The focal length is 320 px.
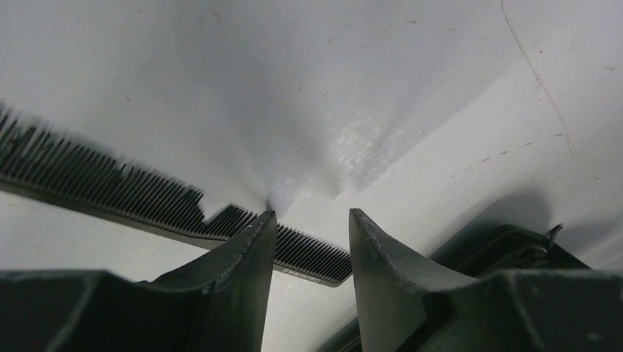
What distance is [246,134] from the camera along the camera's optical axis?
118 mm

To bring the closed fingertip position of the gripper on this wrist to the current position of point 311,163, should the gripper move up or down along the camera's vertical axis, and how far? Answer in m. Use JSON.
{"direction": "up", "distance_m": 0.025}

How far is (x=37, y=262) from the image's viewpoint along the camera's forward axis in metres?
0.129

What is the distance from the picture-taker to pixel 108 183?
115 mm

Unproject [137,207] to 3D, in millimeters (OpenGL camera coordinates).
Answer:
(-71, -12, -125)

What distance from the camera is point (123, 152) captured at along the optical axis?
0.357 ft

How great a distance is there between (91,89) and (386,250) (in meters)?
0.100

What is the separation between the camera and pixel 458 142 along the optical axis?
0.511ft

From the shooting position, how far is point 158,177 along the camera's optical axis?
11.9 centimetres

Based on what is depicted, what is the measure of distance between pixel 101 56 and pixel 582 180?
285 mm

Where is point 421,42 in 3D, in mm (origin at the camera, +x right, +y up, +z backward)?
(39, 49, -114)

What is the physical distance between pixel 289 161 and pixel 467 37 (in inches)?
3.30

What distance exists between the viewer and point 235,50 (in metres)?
0.098

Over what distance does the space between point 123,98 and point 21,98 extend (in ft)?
0.084

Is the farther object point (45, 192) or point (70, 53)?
point (45, 192)

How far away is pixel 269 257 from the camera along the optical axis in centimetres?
14.0

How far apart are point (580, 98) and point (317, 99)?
0.470 feet

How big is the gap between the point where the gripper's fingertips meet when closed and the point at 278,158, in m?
0.035

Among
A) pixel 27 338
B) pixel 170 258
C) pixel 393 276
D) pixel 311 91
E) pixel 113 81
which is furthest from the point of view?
pixel 170 258

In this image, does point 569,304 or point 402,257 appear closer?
point 569,304

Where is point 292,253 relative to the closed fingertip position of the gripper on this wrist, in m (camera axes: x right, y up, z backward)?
(-0.010, -0.024, -0.027)

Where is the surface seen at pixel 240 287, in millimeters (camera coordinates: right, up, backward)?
(-20, -31, -88)

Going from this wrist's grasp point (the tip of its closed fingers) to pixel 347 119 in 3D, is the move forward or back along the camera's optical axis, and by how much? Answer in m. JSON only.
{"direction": "back", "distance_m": 0.022}

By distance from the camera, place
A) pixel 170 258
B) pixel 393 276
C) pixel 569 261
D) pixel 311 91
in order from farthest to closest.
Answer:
1. pixel 569 261
2. pixel 170 258
3. pixel 311 91
4. pixel 393 276

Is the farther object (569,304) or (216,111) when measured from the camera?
(216,111)

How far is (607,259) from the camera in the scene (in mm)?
367

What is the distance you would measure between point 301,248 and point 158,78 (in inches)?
4.48
